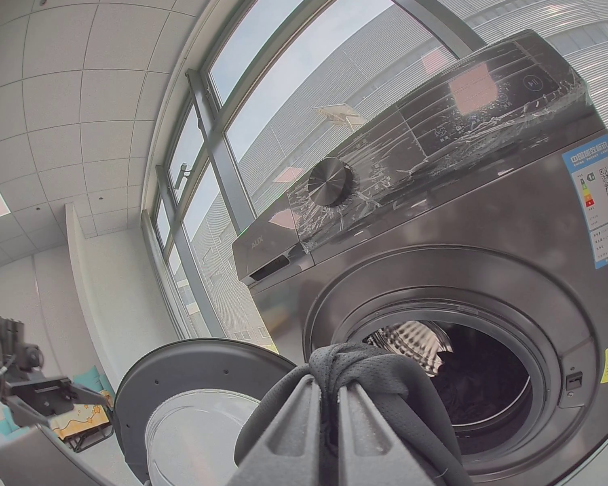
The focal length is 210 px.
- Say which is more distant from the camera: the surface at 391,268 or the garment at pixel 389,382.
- The surface at 391,268 is the more distant one.
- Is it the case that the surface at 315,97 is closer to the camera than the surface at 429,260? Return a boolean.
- False
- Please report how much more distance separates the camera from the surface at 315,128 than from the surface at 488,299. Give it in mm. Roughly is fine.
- Roughly 894 mm.
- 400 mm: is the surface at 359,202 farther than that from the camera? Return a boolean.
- False
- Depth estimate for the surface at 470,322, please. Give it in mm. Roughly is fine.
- 172 mm.
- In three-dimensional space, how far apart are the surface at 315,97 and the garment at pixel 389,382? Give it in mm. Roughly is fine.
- roughly 1282 mm
